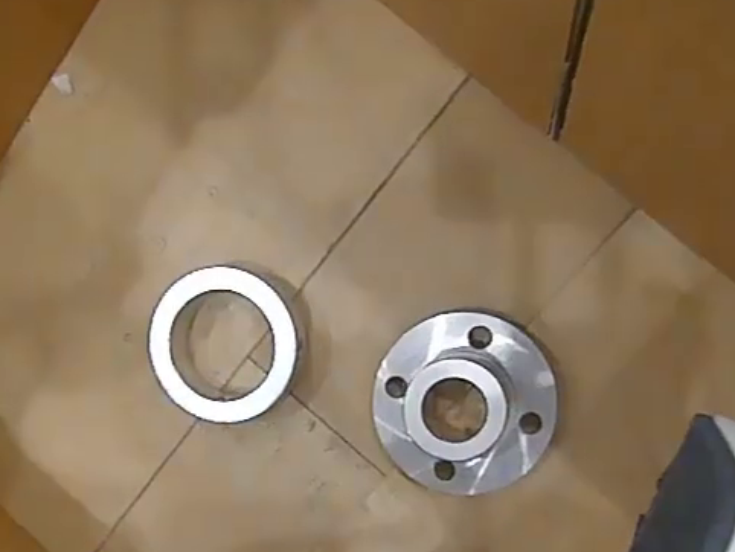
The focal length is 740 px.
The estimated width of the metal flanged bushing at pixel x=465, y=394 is 56 mm.
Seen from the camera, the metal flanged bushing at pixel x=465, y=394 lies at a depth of 233 mm.
